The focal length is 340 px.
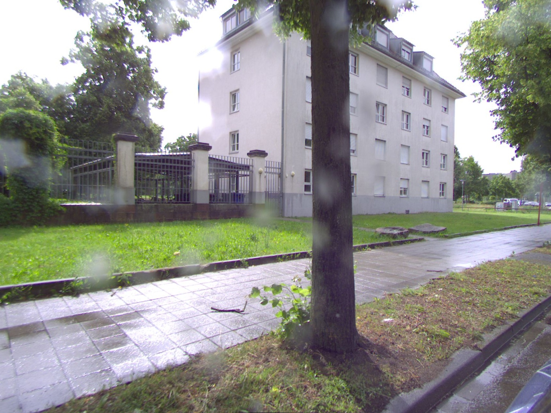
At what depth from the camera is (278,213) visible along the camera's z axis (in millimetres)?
19782

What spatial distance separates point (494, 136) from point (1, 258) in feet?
46.8

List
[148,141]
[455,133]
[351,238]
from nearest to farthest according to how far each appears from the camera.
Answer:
[351,238], [148,141], [455,133]

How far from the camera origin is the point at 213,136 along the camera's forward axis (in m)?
25.5

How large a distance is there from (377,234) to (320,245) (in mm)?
2923

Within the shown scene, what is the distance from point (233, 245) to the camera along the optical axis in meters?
8.20

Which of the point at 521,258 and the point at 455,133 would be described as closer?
the point at 521,258

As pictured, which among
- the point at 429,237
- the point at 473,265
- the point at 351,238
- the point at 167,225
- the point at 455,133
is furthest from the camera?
the point at 455,133

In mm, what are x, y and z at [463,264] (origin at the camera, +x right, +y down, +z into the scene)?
(4028, 1202, 7373)

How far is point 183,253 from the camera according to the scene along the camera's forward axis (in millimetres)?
7112

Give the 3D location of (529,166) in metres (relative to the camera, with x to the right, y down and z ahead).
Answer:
(43.03, -6.51, 58.11)

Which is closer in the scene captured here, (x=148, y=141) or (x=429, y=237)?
(x=429, y=237)

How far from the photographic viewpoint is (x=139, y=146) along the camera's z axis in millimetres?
28758

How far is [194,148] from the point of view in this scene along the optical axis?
1596 centimetres

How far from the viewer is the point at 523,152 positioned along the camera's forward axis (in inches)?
470

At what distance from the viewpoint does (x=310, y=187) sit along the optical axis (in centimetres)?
2102

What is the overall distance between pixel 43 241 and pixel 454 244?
11409 mm

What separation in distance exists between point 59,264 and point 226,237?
4.54 meters

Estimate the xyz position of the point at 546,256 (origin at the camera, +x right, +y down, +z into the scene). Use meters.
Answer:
(6.86, 1.22, 8.74)

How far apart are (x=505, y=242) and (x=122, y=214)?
1392cm

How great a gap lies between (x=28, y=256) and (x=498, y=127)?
42.5 ft

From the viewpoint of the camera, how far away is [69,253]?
7075 millimetres

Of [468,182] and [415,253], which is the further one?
[468,182]
